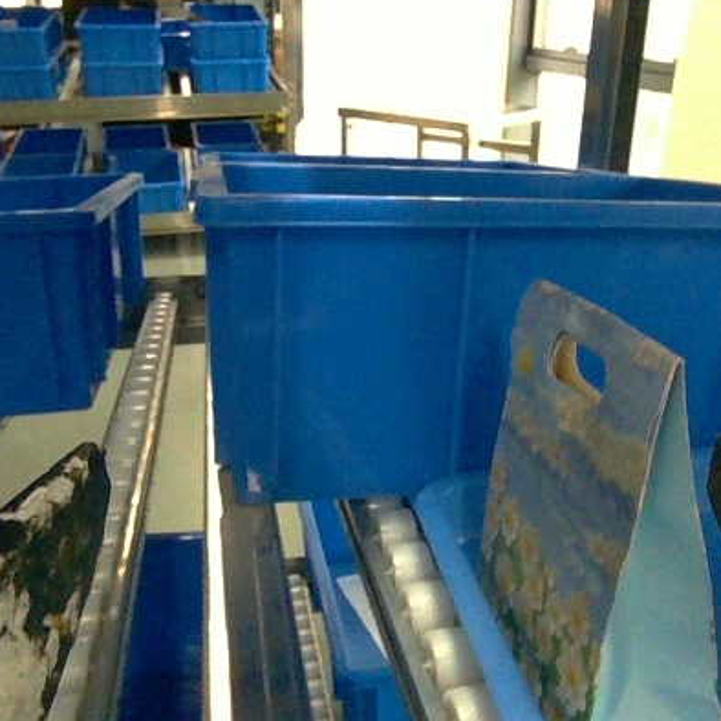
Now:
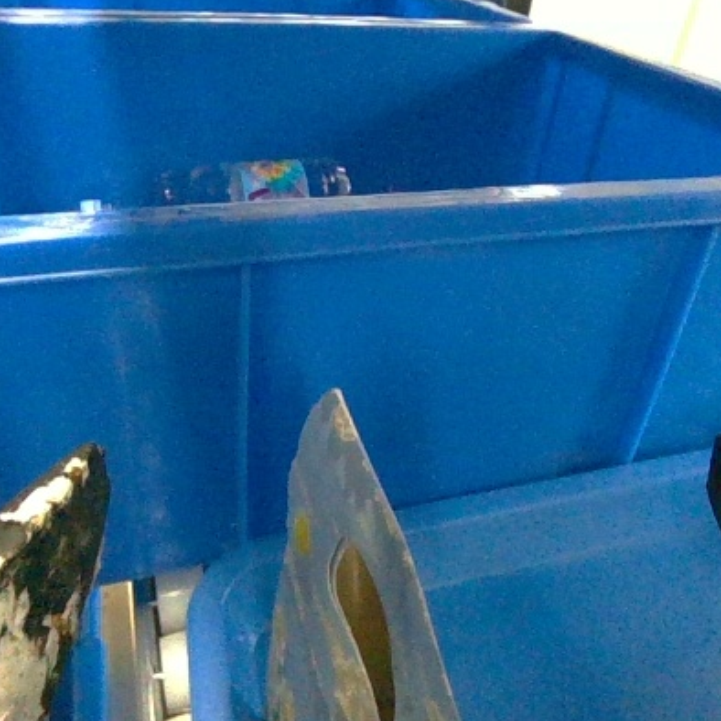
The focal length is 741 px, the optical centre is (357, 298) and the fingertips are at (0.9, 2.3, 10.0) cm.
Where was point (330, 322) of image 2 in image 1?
[520, 284]
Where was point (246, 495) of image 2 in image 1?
[456, 427]
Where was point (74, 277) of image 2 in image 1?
[375, 225]
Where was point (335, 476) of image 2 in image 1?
[548, 309]
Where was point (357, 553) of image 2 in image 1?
[570, 335]
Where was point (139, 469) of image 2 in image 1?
[384, 395]
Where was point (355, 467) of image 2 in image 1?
[562, 297]
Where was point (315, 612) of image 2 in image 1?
[538, 396]
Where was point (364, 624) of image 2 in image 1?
[577, 375]
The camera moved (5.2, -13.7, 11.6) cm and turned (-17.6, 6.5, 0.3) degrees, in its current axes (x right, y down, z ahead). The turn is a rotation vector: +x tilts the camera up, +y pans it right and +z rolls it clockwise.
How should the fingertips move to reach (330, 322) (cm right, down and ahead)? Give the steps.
Match in image 1: (520, 284)
Lens distortion: small
Without the rotation = (520, 284) rotated by (17.6, -6.5, -0.3) degrees = (439, 49)
Disparity in y = 49 - 322 = -273 px
Pixels from centre = 49 - 298 = -249 px
Depth = (focal length × move down - pixels from centre × move ahead) / disparity = (741 × (-13.7) - (-249) × 11.6) / (-273) = (-10151.7 - (-2888.4)) / (-273) = -7263.3 / (-273) = 26.6 cm
Right of the camera = (x - centre x) × depth / focal length = (330 - 357) × 26.6 / 741 = -1.0 cm
Down from the camera = (y - centre y) × depth / focal length = (322 - 298) × 26.6 / 741 = 0.9 cm
Offset = (right, down, depth) - fingertips = (-1.0, 0.9, 26.6) - (0.9, 2.3, 10.0) = (-1.9, -1.4, 16.6) cm
Between the fingers? no
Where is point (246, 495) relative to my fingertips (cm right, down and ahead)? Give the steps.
Match in image 1: (456, 427)
Lens distortion: small
Without the rotation = (456, 427) rotated by (17.6, -6.5, -0.3) degrees = (370, 197)
Disparity in y = 197 - 495 = -298 px
Pixels from centre = 197 - 298 = -101 px
Depth = (focal length × move down - pixels from centre × move ahead) / disparity = (741 × (-13.7) - (-101) × 11.6) / (-298) = (-10151.7 - (-1171.6)) / (-298) = -8980.1 / (-298) = 30.1 cm
Right of the camera = (x - centre x) × depth / focal length = (246 - 357) × 30.1 / 741 = -4.5 cm
Down from the camera = (y - centre y) × depth / focal length = (495 - 298) × 30.1 / 741 = 8.0 cm
Offset = (right, down, depth) - fingertips = (-4.5, 8.0, 30.1) - (0.9, 2.3, 10.0) = (-5.4, 5.7, 20.1) cm
Between the fingers? no
